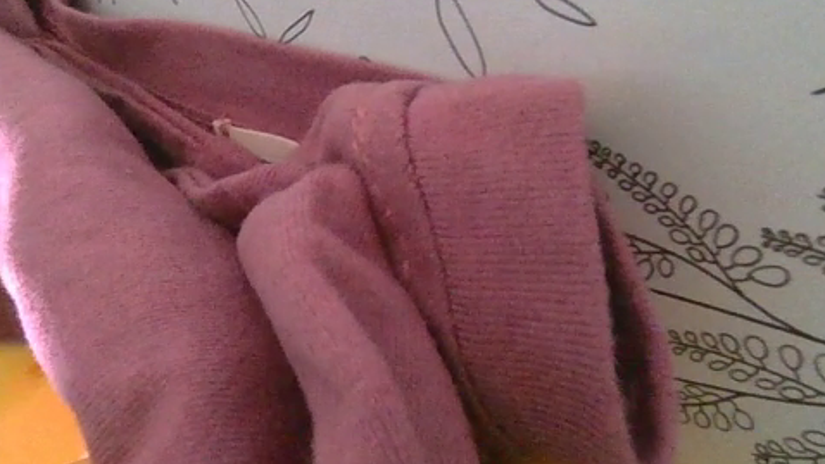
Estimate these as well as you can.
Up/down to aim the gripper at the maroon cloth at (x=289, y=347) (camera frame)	Up.
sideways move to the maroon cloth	Left 7 millimeters.
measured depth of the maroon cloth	71 millimeters.
